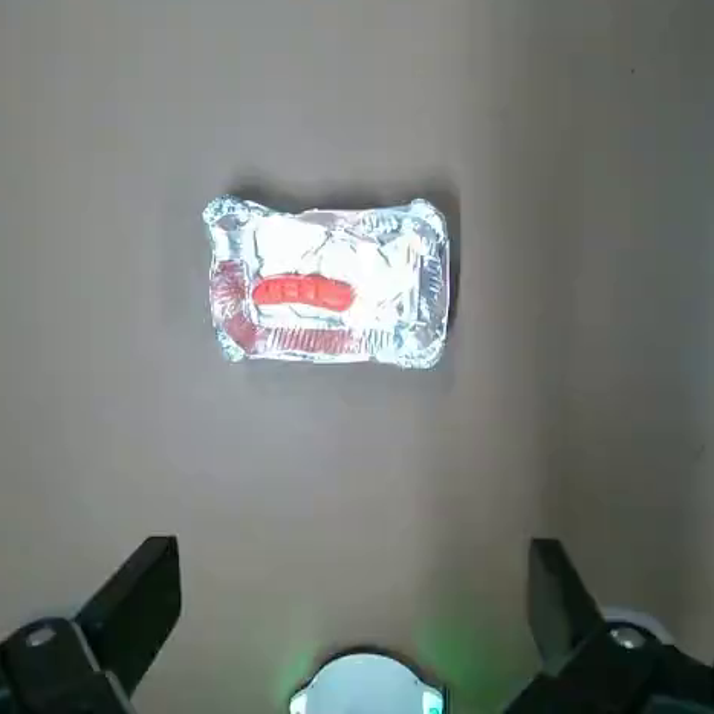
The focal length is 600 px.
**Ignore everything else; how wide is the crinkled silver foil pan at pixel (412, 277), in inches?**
5.7 inches.

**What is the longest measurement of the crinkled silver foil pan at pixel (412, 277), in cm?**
22.7 centimetres.

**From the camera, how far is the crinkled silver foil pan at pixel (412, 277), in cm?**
58.3 centimetres.

